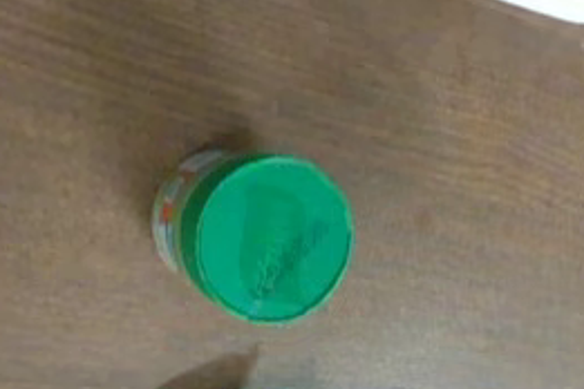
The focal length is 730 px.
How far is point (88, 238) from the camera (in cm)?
33.4
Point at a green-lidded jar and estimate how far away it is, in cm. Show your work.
Pixel: (251, 206)
Endpoints: (204, 293), (310, 161)
Size in the image = √((310 − 204)² + (293 − 161)²) = 169 px
Actual size ≈ 6.5 cm
Distance = focal length × actual size ÷ size in the image = 730 × 6.5 ÷ 169 = 28.1 cm
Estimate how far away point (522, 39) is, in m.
0.42
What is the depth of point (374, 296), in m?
0.40
